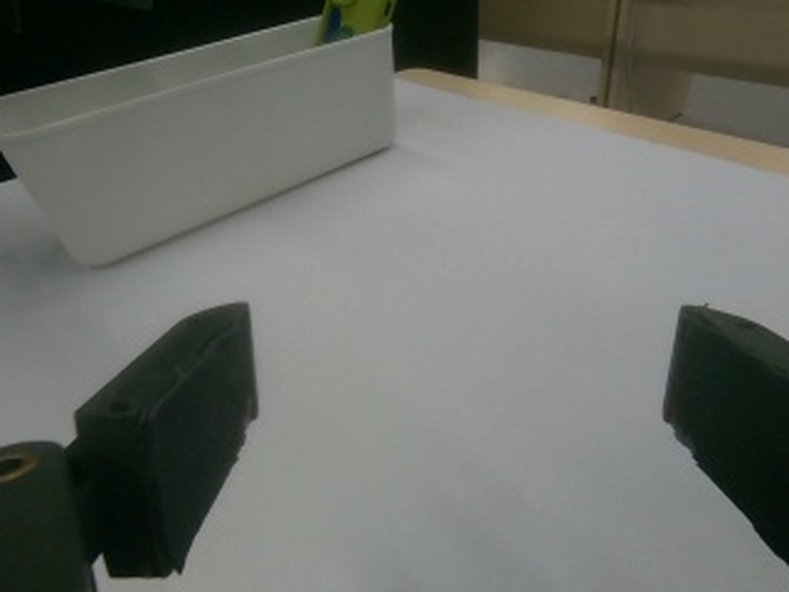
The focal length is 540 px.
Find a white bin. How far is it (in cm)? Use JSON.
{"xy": [149, 144], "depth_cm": 32.7}
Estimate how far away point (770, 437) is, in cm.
7.4
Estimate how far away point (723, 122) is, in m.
2.040
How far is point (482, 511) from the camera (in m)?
0.194
